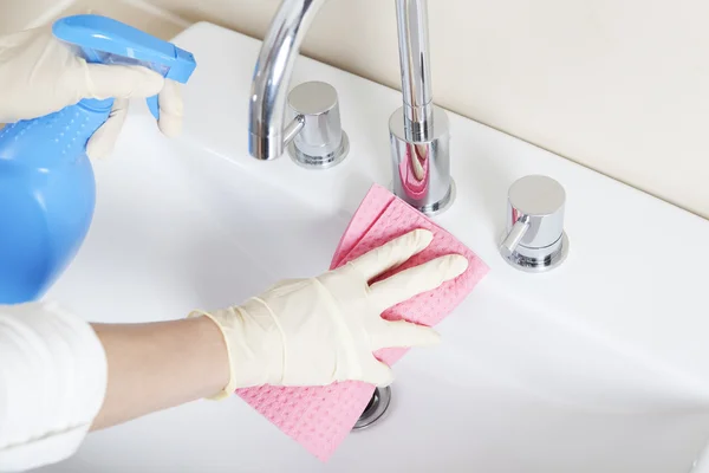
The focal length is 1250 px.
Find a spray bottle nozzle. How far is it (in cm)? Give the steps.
Location: (124, 47)
Opposite edges: (54, 23), (192, 72)
Apparent size = √((192 - 54)² + (72 - 23)²) = 146 px
True size ≈ 10.5 cm
Depth = focal length · true size / apparent size = 1250 · 10.5 / 146 = 89.9 cm
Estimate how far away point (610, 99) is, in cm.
96.2
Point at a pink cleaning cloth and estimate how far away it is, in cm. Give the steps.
Location: (428, 308)
Opposite edges: (296, 440), (428, 220)
Apparent size = √((428 - 296)² + (440 - 220)²) = 257 px
True size ≈ 19.9 cm
Depth = focal length · true size / apparent size = 1250 · 19.9 / 257 = 96.8 cm
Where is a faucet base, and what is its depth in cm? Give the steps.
Location: (422, 162)
Opposite edges: (402, 108), (430, 214)
Apparent size = √((430 - 402)² + (214 - 108)²) = 110 px
True size ≈ 8.6 cm
Depth = focal length · true size / apparent size = 1250 · 8.6 / 110 = 97.7 cm
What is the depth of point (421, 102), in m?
0.925
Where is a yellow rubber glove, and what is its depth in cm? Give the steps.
Location: (332, 319)
Opposite edges: (231, 362), (467, 263)
Apparent size = √((467 - 231)² + (362 - 263)²) = 256 px
True size ≈ 19.3 cm
Depth = focal length · true size / apparent size = 1250 · 19.3 / 256 = 94.2 cm
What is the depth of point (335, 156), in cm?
105.5
